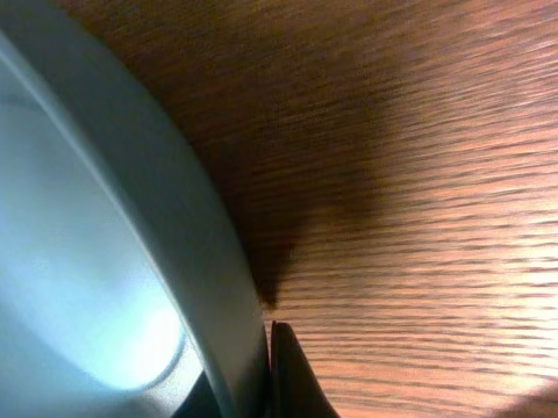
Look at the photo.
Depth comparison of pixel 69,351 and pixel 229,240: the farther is pixel 69,351.
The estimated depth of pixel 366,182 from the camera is 3.4 inches.
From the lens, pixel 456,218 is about 3.3 inches away.
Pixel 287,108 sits 3.4 inches from the camera.
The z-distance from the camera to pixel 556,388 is 3.5 inches.
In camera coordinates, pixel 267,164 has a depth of 3.6 inches.
